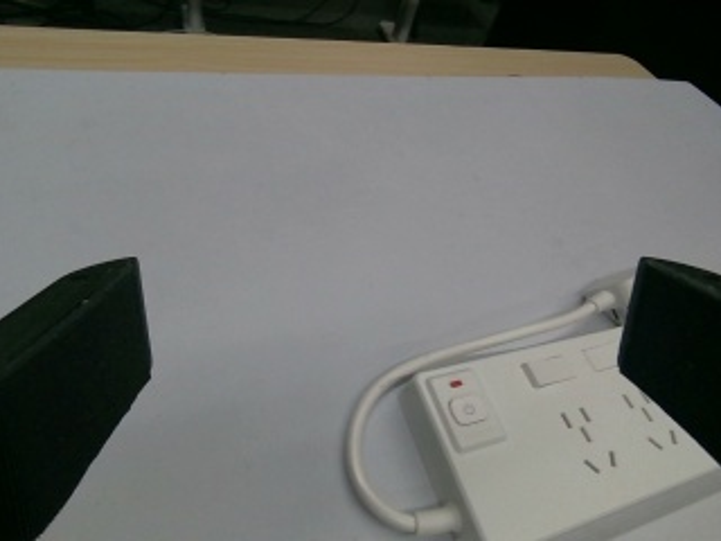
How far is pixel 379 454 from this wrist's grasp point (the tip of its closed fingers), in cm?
15.7

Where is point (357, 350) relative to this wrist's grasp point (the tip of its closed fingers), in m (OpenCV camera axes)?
(-0.010, 0.043, 0.163)

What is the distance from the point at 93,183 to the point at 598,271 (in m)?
0.35

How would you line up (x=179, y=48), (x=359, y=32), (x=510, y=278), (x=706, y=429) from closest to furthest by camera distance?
(x=706, y=429) → (x=510, y=278) → (x=179, y=48) → (x=359, y=32)

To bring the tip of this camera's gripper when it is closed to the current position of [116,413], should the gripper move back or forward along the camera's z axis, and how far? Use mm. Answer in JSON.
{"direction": "back", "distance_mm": 35}

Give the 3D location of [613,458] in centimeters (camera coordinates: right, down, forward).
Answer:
(12.5, 9.3, 24.1)

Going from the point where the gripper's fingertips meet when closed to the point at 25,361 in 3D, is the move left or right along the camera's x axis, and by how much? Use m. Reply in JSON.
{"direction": "left", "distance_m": 0.049}

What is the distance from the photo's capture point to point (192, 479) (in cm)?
21.6

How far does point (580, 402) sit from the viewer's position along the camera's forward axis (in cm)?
25.7

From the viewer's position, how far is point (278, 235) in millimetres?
311

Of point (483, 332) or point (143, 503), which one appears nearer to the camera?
point (143, 503)

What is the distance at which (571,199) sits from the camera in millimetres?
408

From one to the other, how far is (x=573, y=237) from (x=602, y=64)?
0.41m

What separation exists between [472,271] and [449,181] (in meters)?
0.09

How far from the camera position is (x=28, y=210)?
278mm

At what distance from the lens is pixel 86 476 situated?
8.18 inches

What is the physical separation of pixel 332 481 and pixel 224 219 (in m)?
0.17

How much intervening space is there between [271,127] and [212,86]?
64mm

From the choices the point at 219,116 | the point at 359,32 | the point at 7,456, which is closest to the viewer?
the point at 7,456

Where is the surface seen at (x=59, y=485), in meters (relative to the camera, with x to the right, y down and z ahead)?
(-0.041, 0.029, 0.065)

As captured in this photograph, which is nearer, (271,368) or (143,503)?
(143,503)

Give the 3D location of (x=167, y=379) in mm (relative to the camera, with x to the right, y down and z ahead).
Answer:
(-96, 54, 241)

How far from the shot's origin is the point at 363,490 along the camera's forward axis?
0.22m

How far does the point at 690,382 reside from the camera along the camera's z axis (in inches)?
3.21

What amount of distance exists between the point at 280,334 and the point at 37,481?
0.21 m

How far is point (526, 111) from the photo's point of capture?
0.48 meters

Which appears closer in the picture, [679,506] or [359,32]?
[679,506]
